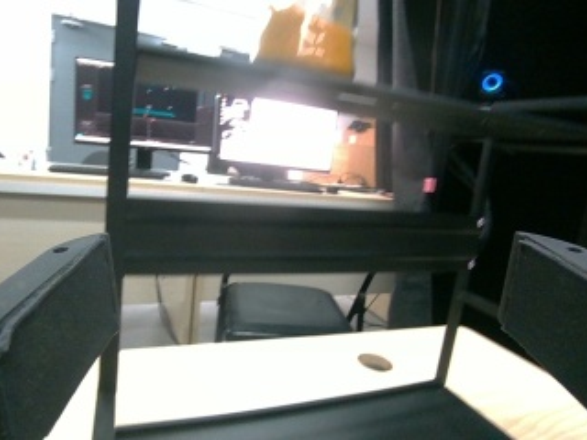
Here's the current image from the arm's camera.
Camera distance of the rack @ <292, 235>?
Answer: About 0.35 m
Compared with the spot at pixel <343, 184>, is the spot at pixel <342, 417> farther from the camera? Answer yes or no.
Answer: No
Give me the direct distance from the rack @ <292, 235> to the spot at pixel <39, 43>.
Answer: About 3.32 m
Check which of the spot at pixel <521, 79> and the spot at pixel <72, 99> is farther from the camera.
Answer: The spot at pixel <72, 99>
